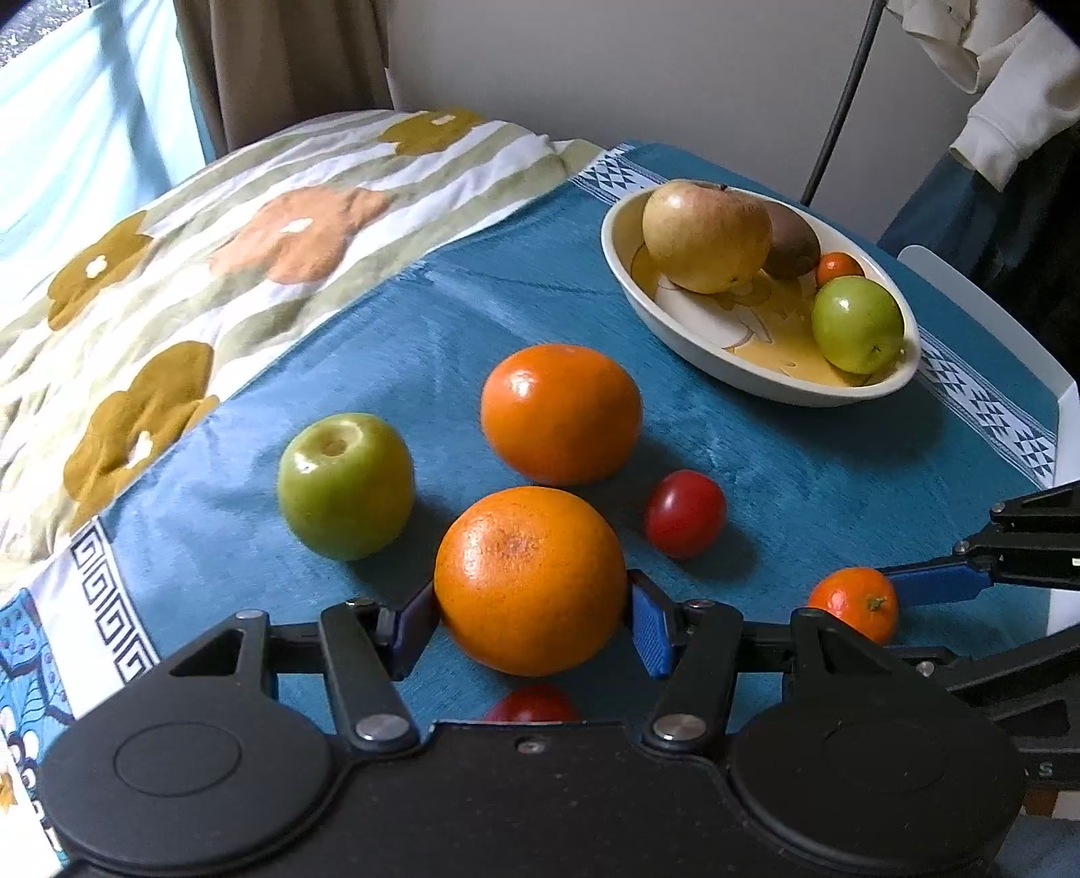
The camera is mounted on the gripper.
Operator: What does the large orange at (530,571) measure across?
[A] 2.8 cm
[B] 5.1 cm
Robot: B
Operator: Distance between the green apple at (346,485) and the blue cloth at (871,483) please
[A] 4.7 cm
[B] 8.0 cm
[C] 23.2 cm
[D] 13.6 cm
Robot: C
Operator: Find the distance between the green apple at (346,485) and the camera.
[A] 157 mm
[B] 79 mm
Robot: A
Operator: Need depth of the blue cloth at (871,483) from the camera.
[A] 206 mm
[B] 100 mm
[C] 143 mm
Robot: A
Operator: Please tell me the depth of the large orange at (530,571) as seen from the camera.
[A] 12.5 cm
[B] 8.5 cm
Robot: A
